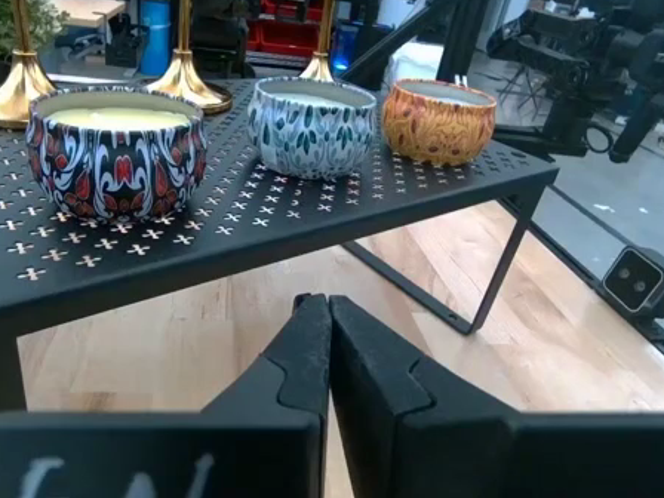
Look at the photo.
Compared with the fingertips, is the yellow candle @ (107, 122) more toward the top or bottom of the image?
The yellow candle @ (107, 122) is nearer the top of the image than the fingertips.
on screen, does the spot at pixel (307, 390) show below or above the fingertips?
In the picture, the spot at pixel (307, 390) is below the fingertips.
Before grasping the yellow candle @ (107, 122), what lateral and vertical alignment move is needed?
Roughly 0.070 meters to the left and 0.037 meters up.
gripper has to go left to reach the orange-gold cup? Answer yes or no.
No.
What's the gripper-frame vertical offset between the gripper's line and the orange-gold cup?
Estimate: 0.032 meters up.
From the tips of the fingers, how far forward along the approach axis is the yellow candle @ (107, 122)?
Roughly 0.064 meters.
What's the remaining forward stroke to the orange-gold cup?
Around 0.157 meters to go.
